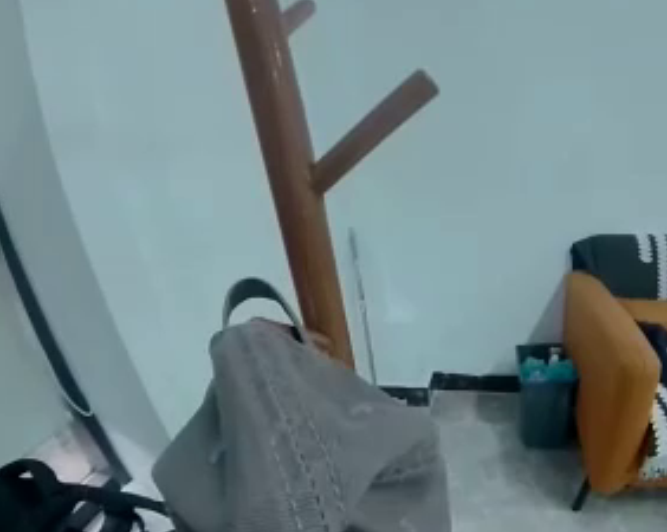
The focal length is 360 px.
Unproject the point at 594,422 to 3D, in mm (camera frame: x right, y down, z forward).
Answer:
(647, 346, 703)

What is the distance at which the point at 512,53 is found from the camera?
1.013m

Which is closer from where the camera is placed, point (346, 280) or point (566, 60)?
point (566, 60)

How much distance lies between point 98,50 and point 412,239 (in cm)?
104.4

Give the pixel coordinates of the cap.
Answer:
(292, 443)

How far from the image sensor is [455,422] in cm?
122.1

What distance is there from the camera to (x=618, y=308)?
77.5 cm

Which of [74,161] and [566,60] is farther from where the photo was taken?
[566,60]

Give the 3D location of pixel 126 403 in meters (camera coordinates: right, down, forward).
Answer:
(-0.382, 0.235, 0.562)

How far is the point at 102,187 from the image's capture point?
0.512 m

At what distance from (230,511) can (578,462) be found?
122.6cm

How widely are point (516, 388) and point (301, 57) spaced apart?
1.463 metres

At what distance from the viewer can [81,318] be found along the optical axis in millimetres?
529

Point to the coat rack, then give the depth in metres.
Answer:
(266, 79), 0.207 metres

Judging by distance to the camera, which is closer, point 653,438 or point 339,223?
point 653,438

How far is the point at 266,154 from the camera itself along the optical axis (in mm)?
222

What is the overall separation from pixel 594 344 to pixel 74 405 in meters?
1.238

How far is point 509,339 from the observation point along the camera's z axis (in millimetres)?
1251

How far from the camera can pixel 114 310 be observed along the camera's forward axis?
1.644 feet
